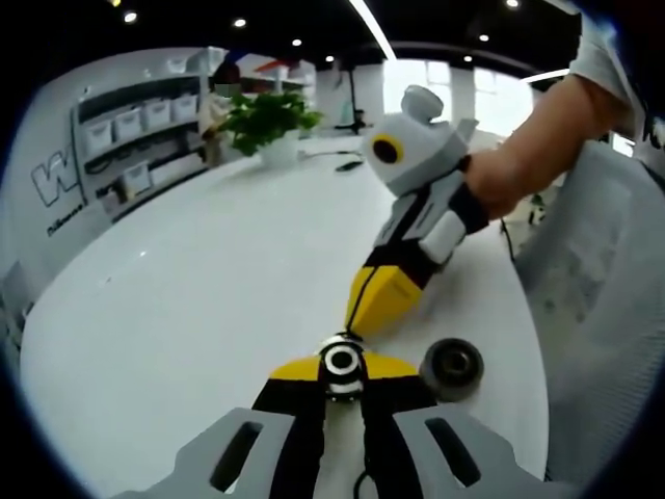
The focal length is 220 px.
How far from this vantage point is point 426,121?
14.1 cm

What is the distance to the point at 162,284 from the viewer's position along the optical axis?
0.721 feet

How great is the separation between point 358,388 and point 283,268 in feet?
0.503

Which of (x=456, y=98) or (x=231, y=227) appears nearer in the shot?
(x=231, y=227)

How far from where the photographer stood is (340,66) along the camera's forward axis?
1522 millimetres

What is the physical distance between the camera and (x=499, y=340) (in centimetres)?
13.1

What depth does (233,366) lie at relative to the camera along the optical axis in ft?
0.445

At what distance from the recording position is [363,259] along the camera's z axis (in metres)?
0.235

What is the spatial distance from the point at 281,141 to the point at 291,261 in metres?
0.578

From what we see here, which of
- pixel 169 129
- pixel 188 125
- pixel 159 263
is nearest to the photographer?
pixel 159 263

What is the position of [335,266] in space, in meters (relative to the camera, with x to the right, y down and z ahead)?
(-0.003, 0.012, 0.228)

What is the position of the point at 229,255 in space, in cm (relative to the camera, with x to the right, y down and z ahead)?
(-14.2, 0.1, 26.4)

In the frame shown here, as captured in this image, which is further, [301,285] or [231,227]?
[231,227]

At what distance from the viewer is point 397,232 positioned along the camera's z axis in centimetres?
17.1

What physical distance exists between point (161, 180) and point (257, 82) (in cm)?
195.7

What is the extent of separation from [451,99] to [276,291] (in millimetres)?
5082

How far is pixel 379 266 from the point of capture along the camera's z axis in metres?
0.153
